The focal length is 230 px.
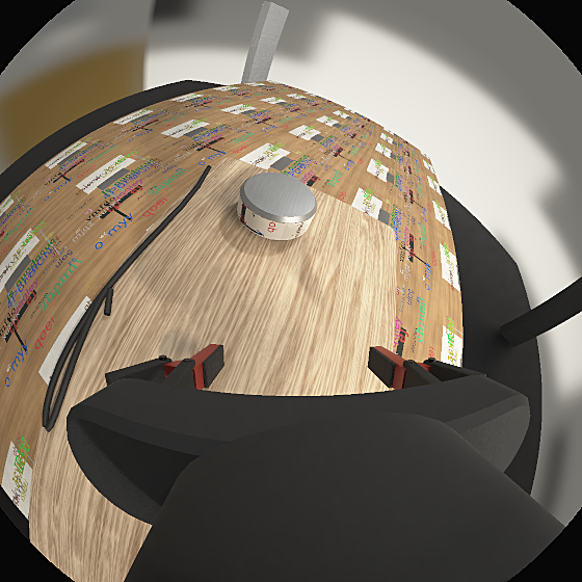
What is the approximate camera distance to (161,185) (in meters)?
0.23

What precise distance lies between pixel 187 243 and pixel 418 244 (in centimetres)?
32.8

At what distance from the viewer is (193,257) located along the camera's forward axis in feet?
0.65

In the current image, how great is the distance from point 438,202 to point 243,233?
50.5 cm

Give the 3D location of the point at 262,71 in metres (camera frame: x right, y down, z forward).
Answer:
(-0.201, -1.546, 1.040)

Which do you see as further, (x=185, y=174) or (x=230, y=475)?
(x=185, y=174)

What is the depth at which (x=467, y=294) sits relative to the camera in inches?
74.62

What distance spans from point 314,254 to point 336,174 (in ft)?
0.65

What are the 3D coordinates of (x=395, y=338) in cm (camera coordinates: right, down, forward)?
(11.1, 5.0, 21.8)

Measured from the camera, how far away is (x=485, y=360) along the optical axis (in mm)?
1554

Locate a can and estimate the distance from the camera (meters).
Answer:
[275, 206], 0.208 meters

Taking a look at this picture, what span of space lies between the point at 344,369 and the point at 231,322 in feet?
0.35

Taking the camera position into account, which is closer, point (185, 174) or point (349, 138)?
point (185, 174)

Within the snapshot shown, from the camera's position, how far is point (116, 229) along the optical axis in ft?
0.61

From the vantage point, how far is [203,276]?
7.50 inches

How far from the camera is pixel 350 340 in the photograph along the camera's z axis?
0.664ft

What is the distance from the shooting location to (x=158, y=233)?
0.632 feet

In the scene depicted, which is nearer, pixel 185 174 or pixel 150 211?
pixel 150 211
